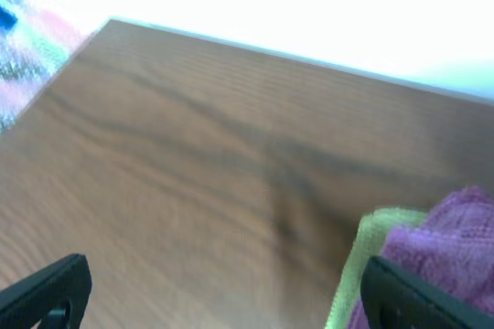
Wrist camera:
distance camera to the lime-green cloth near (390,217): 162 mm
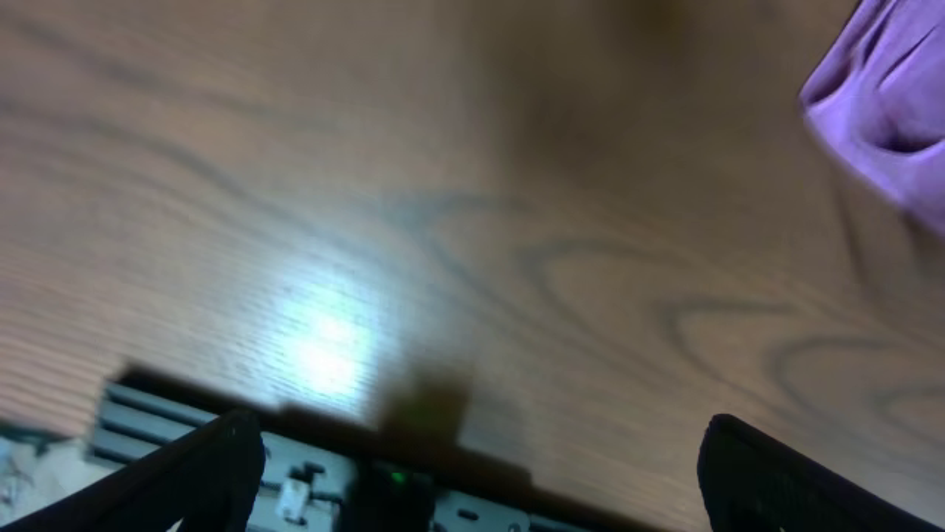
distance camera to the cloth near (874,89): 323 mm
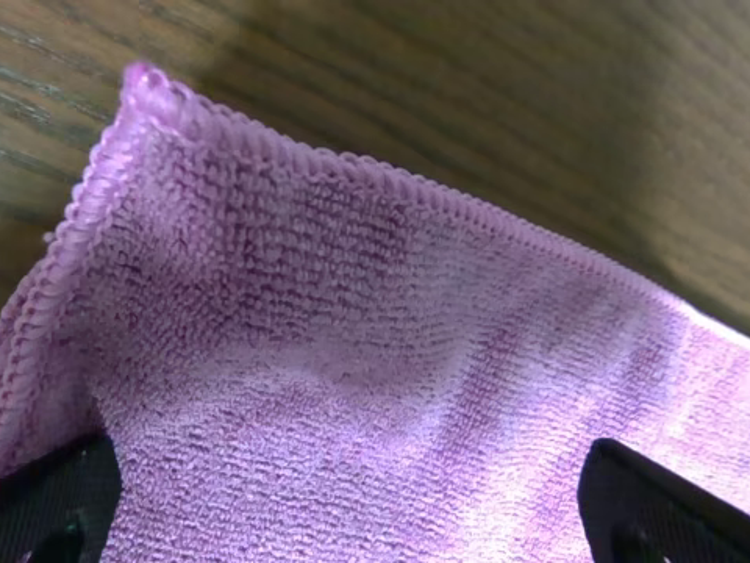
distance camera to the cloth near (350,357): 106 mm
